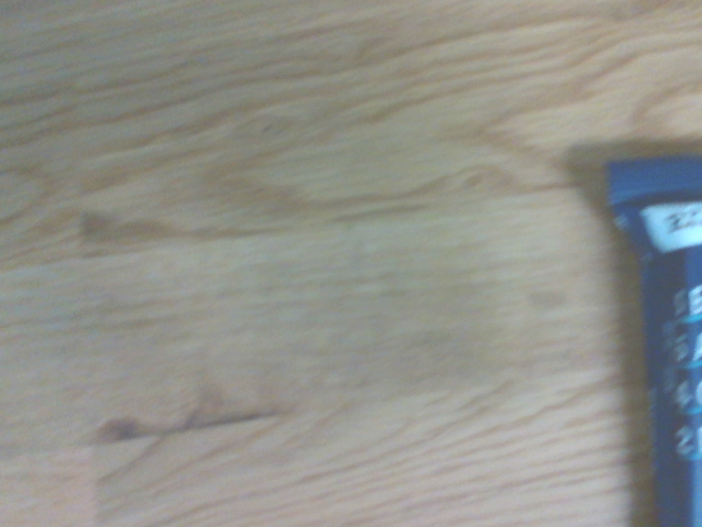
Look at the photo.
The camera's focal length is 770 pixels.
The range from the camera to pixel [447, 329] is 23.0 cm.
The depth at pixel [469, 179] is 23.3 cm.
The estimated depth of pixel [7, 66] from the camera is 23.9 cm.
Pixel [467, 178] is at a depth of 23.3 cm.
Pixel [329, 517] lies at roughly 22.9 cm from the camera.
The estimated depth of pixel [37, 213] from the camera is 23.6 cm.
The camera is separated from pixel [241, 211] by 23.4 cm.
